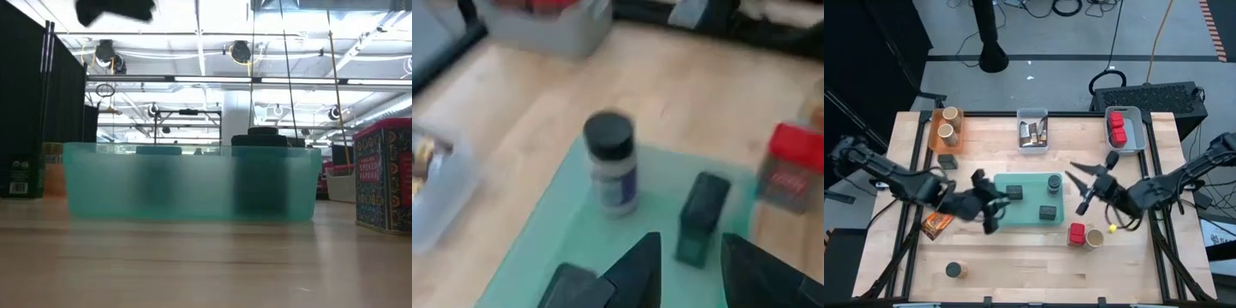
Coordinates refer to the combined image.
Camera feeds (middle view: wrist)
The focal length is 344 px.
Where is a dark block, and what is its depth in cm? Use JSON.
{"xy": [702, 215], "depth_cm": 28.2}
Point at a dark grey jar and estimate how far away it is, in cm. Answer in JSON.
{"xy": [610, 158], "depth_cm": 29.6}
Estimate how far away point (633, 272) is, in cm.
7.7
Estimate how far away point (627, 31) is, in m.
0.589
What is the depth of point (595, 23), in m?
0.523
